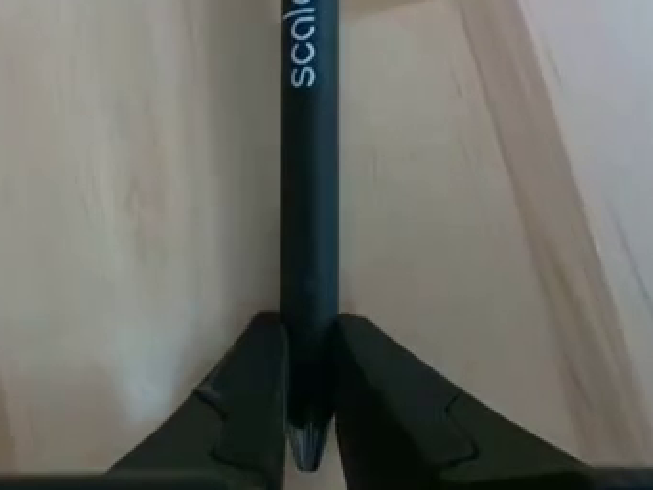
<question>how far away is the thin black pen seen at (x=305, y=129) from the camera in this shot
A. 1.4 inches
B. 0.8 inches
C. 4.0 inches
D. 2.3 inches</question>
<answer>C. 4.0 inches</answer>
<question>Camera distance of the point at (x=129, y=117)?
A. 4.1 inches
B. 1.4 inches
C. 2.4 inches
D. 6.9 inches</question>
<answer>A. 4.1 inches</answer>
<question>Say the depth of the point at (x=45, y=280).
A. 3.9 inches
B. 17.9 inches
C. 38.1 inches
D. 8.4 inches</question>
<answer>A. 3.9 inches</answer>
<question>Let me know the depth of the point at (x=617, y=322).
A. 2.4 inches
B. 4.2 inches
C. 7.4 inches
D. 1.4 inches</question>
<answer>B. 4.2 inches</answer>
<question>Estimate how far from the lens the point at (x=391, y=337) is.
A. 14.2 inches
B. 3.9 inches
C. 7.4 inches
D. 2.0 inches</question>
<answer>B. 3.9 inches</answer>
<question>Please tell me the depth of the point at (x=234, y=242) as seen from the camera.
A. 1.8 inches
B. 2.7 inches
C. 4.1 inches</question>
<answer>C. 4.1 inches</answer>
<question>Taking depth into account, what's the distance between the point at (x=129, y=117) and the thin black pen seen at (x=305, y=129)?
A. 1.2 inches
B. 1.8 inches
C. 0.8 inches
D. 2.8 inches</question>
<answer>A. 1.2 inches</answer>
